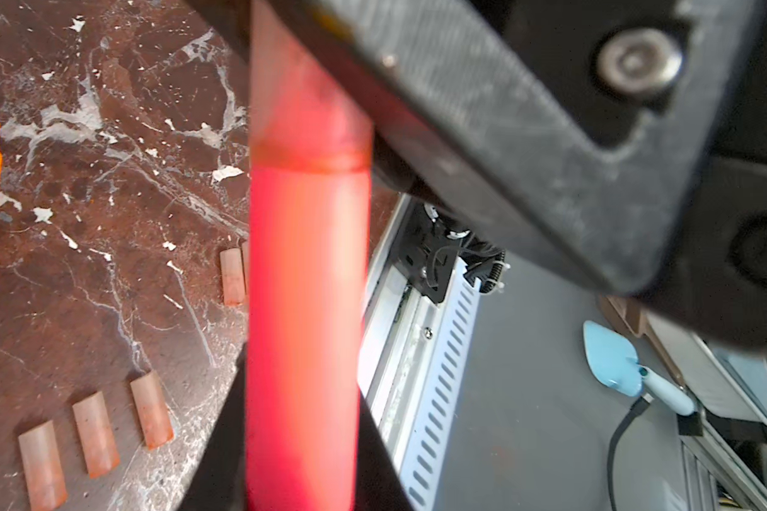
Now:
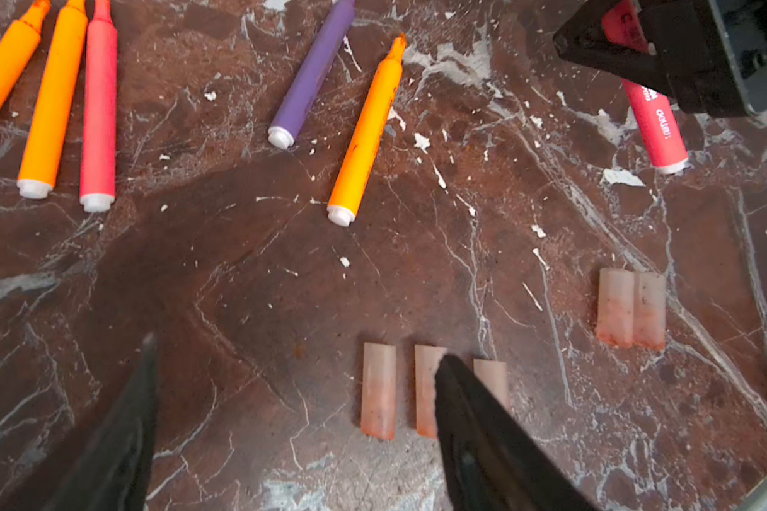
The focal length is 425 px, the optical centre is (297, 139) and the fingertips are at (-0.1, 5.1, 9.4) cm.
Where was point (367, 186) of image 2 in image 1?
out of view
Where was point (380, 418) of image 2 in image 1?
[46, 493]
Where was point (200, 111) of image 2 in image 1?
out of view
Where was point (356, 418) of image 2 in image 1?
[27, 507]
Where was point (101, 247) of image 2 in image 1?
out of view
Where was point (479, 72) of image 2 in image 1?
[90, 125]
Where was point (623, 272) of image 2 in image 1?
[233, 249]
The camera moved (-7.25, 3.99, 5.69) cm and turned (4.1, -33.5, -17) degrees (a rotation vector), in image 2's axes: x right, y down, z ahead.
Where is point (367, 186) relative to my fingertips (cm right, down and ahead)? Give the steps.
In image 1: out of view, so can't triangulate
Depth ≈ 24.1 cm
Right of the camera ≈ 3.9 cm
Down from the camera ≈ 2.5 cm
From the fingertips = (right, down, depth) − fingertips = (3.9, 2.5, 24.1) − (-0.1, 5.1, 9.4) = (4.0, -2.6, 14.7) cm
Between the fingers? no
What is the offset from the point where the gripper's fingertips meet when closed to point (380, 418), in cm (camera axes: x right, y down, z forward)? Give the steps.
In image 1: (46, 493)
Lens distortion: small
With the camera's turn undone = (46, 493) rotated by (-4.1, 33.5, 17) degrees = (231, 427)
Disparity in x = 231 − 380 = -149 px
Pixels from centre = 231 − 297 = -66 px
Depth = (focal length × move right − pixels from centre × move ahead) / disparity = (425 × (-7.25) − (-66) × 5.69) / (-149) = (-3081.25 − (-375.54)) / (-149) = -2705.71 / (-149) = 18.2 cm
Right of the camera ≈ 3.5 cm
Down from the camera ≈ 11.2 cm
From the fingertips = (right, down, depth) − fingertips = (3.5, 11.2, 18.2) − (-0.1, 5.1, 9.4) = (3.6, 6.1, 8.8) cm
Between the fingers? no
